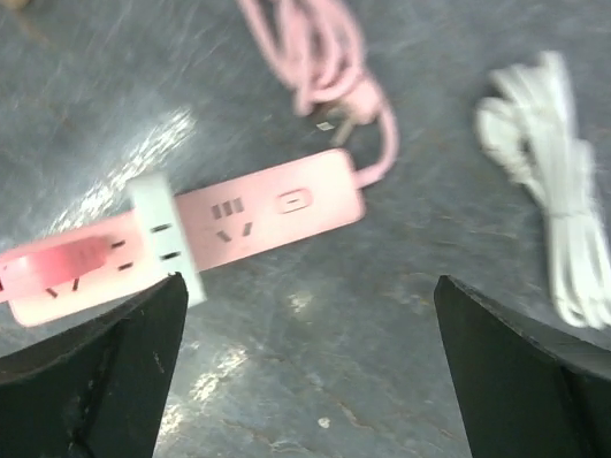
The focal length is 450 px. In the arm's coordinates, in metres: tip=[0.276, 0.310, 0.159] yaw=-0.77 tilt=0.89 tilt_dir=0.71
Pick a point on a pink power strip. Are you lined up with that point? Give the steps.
Pink power strip: pixel (238, 219)
Spot straight below the gripper: (289, 262)
Gap right in the image ≈ -0.029 m
Gap up in the image ≈ 0.026 m
Image right, in the arm's axes = (cos(yaw), sin(yaw)) = (cos(-0.77), sin(-0.77)) = (0.718, -0.696)
Image up, in the arm's axes = (-sin(yaw), cos(yaw)) = (0.696, 0.718)
Move = gap right × image right + gap up × image up = -0.029 × (0.718, -0.696) + 0.026 × (0.696, 0.718) = (-0.003, 0.039) m
Target = tip + move = (0.276, 0.310) + (-0.003, 0.039) = (0.273, 0.349) m
Distance to move = √((-0.003)² + 0.039²) = 0.039 m
Lined up (within 0.02 m)? 0.039 ≥ 0.02, so no
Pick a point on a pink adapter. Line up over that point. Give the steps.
Pink adapter: pixel (51, 277)
Spot straight below the gripper: (289, 262)
Gap right in the image ≈ -0.105 m
Gap up in the image ≈ 0.000 m
Image right, in the arm's axes = (cos(yaw), sin(yaw)) = (cos(-0.77), sin(-0.77)) = (0.718, -0.696)
Image up, in the arm's axes = (-sin(yaw), cos(yaw)) = (0.696, 0.718)
Move = gap right × image right + gap up × image up = -0.105 × (0.718, -0.696) + 0.000 × (0.696, 0.718) = (-0.075, 0.073) m
Target = tip + move = (0.276, 0.310) + (-0.075, 0.073) = (0.201, 0.383) m
Distance to move = √((-0.075)² + 0.073²) = 0.105 m
Lined up already (within 0.02 m)? 0.105 ≥ 0.02, so no
